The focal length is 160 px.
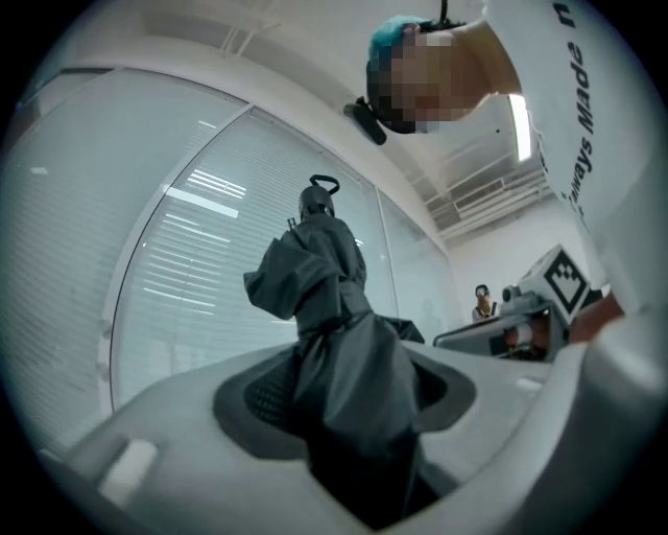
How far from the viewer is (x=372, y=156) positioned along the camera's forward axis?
1986 mm

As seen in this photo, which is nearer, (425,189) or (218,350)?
(218,350)

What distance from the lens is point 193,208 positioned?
45.3 cm

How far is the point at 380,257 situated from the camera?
1.220 metres

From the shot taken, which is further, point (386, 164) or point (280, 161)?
point (386, 164)

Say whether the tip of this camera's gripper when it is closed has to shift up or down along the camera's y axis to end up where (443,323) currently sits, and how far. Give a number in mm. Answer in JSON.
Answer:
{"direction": "down", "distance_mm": 708}

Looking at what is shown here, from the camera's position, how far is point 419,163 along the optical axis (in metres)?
2.656

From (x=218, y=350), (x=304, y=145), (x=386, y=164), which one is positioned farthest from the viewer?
(x=386, y=164)

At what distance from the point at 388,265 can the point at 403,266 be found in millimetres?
281

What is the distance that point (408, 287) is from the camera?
138.6cm

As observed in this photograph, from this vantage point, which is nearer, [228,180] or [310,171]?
[228,180]

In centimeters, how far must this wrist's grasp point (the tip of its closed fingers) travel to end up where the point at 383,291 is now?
106.0

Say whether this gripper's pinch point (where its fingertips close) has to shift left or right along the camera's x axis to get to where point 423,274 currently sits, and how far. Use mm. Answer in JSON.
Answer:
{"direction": "right", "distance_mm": 1046}

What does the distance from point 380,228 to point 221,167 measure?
1243mm

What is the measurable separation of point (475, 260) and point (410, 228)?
2356 mm

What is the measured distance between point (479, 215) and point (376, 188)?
2655 millimetres

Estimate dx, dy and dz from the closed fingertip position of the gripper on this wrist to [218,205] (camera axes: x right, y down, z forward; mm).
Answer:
(-483, -300, 418)

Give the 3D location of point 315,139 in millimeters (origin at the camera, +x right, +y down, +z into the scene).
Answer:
(-179, -1116, 1161)

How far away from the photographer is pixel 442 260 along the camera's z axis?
2729mm

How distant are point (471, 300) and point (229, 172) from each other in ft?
13.697

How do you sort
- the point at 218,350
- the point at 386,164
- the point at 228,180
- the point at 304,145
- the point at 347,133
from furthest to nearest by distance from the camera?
the point at 386,164, the point at 347,133, the point at 304,145, the point at 228,180, the point at 218,350

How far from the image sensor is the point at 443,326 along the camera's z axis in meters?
1.773

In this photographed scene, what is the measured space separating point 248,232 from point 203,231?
0.181 metres

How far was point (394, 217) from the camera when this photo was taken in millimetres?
1690

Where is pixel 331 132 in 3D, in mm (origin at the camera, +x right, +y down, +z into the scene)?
(-52, -1481, 1430)

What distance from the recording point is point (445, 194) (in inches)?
125.82

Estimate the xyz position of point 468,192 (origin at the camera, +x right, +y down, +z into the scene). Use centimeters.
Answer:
(325.4, -181.6, 300.6)
